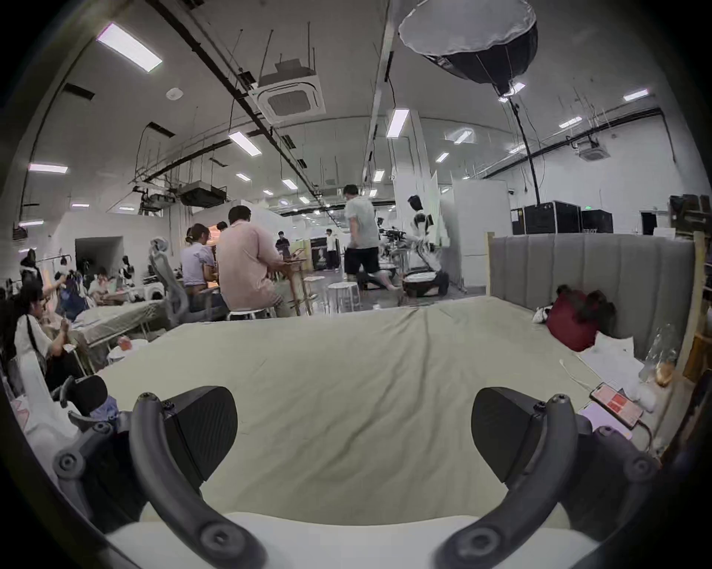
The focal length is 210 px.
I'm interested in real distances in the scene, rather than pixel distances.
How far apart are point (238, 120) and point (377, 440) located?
19.271ft

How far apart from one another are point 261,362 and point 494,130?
8.813 metres

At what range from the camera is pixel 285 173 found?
21.248ft

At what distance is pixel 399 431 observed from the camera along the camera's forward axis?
0.324m

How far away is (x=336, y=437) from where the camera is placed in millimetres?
322

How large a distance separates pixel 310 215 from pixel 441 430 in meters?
7.773

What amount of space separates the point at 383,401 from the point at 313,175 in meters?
8.036

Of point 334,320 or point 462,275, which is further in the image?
point 462,275

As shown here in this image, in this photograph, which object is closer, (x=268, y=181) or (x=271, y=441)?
(x=271, y=441)

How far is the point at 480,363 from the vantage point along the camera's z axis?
49.3 centimetres

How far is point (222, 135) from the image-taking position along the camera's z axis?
3822 millimetres

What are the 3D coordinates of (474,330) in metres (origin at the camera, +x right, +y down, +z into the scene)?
(0.440, 0.171, 0.691)

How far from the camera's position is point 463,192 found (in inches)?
108.05

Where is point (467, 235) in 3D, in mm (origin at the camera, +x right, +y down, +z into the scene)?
(1682, -743, 2863)

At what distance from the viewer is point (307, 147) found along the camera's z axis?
5848 mm

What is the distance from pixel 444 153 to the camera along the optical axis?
5761 millimetres

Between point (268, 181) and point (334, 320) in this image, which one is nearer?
point (334, 320)

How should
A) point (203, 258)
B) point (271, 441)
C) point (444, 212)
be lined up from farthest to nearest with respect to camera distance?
point (444, 212) > point (203, 258) > point (271, 441)

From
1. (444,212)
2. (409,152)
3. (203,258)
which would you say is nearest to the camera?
(203,258)

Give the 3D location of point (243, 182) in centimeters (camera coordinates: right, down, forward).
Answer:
(-402.9, -365.8, 631.6)

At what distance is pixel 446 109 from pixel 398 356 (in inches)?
273.50

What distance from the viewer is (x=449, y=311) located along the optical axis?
93.3 cm

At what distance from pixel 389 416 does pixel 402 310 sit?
71.2 centimetres
